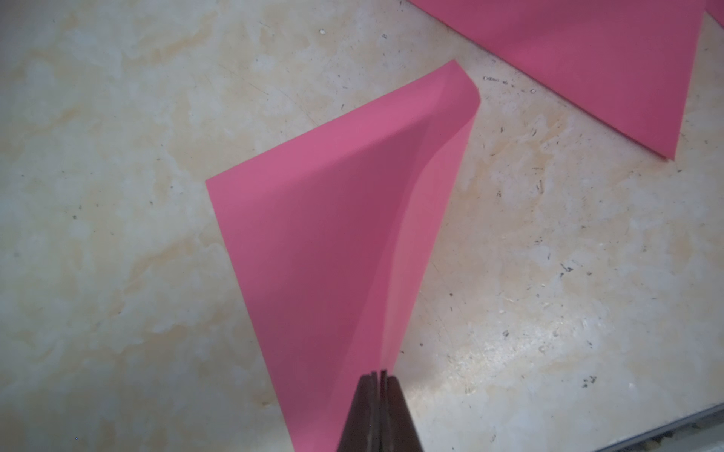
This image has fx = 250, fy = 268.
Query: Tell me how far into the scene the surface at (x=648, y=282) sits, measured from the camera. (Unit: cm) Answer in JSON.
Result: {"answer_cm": 14.8}
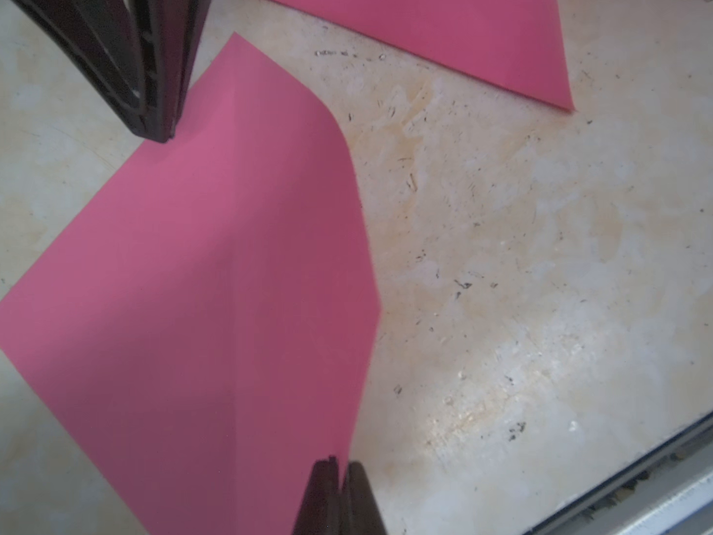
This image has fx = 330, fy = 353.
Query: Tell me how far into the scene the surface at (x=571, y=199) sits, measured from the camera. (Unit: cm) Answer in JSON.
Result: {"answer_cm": 15.6}
